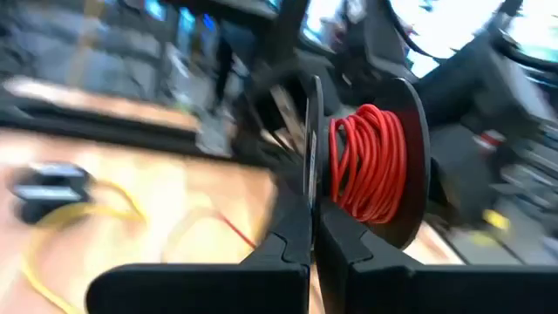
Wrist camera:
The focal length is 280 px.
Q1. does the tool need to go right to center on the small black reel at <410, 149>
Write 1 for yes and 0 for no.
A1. 1

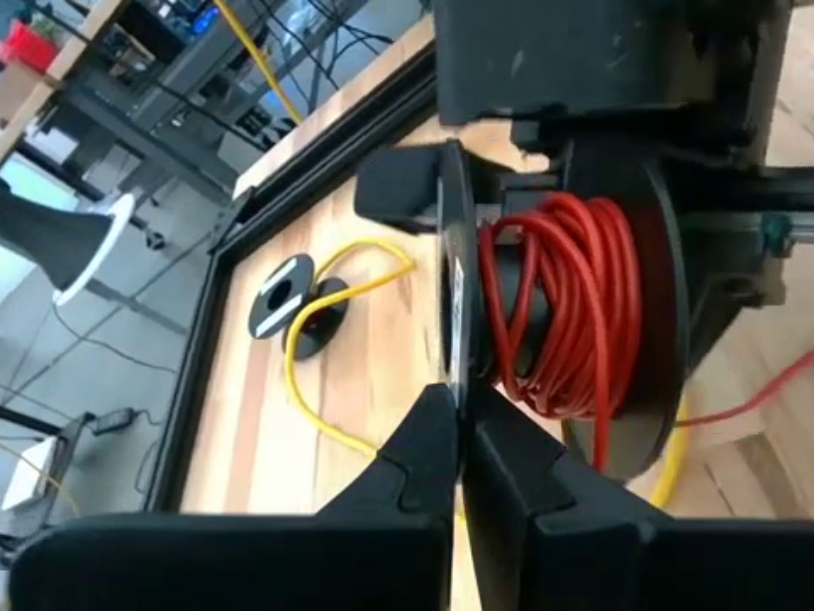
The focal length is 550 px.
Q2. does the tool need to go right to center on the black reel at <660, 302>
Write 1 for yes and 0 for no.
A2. 1

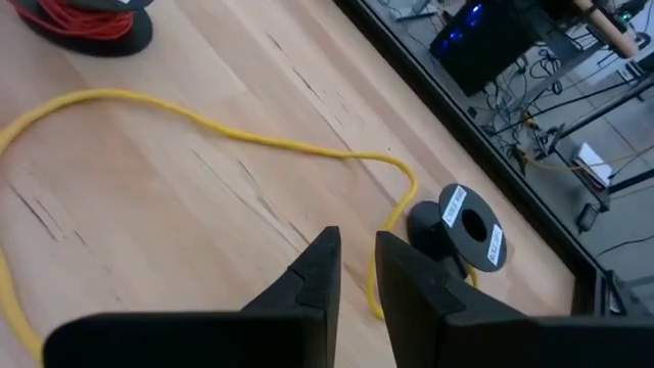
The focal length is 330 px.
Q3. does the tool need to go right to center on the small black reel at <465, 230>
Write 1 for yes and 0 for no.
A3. 1

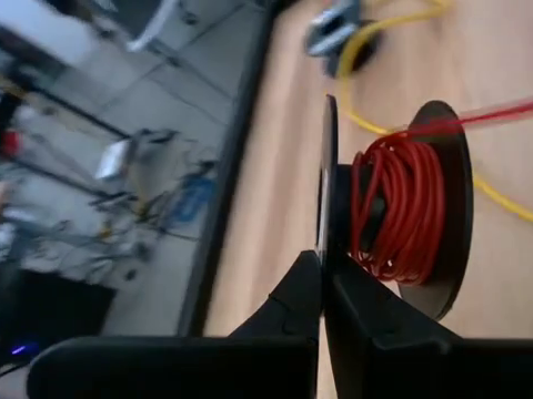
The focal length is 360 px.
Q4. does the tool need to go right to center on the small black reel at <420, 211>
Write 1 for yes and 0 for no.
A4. 1

